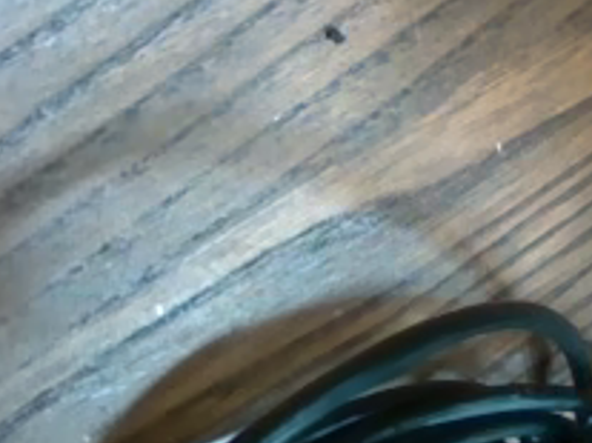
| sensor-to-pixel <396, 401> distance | 0.14 m. |
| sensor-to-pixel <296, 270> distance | 0.13 m. |
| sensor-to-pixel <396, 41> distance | 0.13 m. |
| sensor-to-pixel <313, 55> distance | 0.12 m. |
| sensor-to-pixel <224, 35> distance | 0.12 m. |
